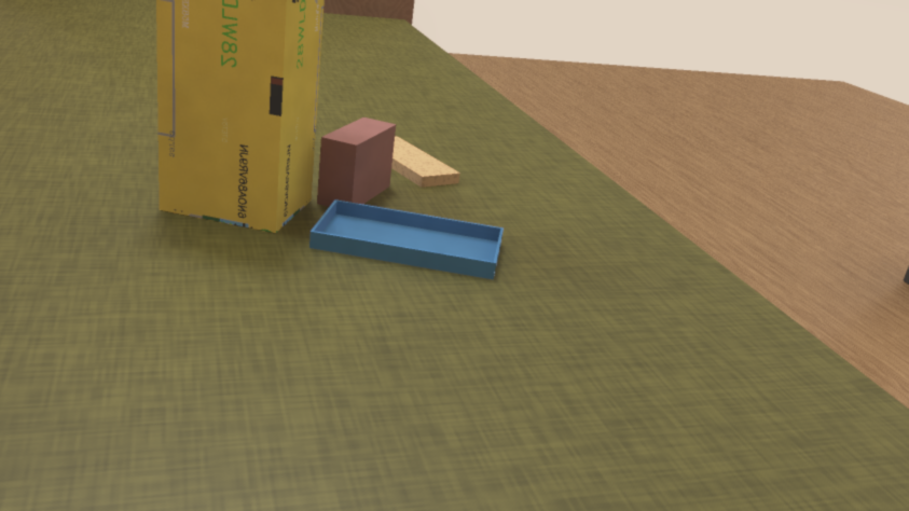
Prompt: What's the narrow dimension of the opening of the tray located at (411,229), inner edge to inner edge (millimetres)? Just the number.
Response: 52

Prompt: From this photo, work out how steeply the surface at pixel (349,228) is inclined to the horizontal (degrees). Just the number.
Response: 0

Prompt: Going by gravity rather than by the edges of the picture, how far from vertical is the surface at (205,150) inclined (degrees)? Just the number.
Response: 0

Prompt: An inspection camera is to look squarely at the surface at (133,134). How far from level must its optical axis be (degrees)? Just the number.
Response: 90

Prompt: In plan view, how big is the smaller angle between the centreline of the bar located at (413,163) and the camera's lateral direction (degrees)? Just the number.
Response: 55

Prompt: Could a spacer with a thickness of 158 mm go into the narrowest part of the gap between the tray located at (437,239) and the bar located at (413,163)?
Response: No.

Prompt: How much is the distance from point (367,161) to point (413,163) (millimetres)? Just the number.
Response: 84

